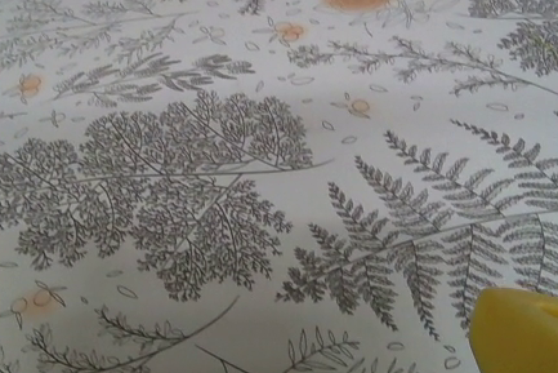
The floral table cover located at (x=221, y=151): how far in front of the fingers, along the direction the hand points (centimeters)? approximately 13.2 cm
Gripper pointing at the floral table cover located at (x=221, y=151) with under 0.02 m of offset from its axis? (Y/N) N
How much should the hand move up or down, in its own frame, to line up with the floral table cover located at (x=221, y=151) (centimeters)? 3.5 cm down
